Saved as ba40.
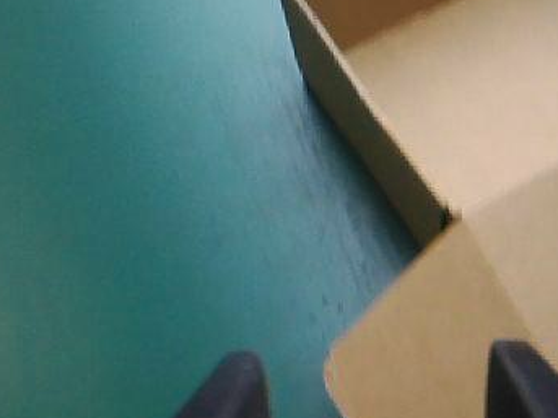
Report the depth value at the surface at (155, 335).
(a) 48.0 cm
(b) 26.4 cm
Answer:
(a)
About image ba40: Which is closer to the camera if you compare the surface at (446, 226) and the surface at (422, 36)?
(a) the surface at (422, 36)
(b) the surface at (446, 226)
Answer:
(b)
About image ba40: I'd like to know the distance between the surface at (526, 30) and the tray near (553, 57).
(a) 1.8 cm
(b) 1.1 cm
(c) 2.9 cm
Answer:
(c)
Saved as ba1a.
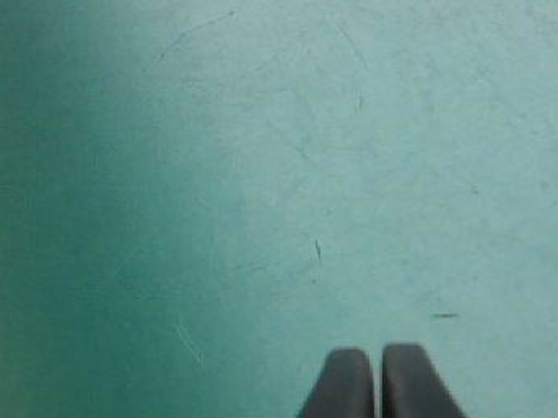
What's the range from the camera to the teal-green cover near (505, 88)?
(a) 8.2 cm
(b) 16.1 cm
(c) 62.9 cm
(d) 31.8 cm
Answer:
(d)
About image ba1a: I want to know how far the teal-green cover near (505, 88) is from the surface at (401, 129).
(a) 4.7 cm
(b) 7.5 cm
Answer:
(a)
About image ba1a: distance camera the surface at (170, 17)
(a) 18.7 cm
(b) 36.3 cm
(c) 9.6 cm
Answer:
(b)
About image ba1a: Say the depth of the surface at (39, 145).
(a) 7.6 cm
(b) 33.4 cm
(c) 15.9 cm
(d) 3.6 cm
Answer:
(b)
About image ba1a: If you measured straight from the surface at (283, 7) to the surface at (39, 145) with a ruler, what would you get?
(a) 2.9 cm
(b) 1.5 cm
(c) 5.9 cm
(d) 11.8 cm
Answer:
(d)
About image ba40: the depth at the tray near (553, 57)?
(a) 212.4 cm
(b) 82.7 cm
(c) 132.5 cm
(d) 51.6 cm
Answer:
(d)
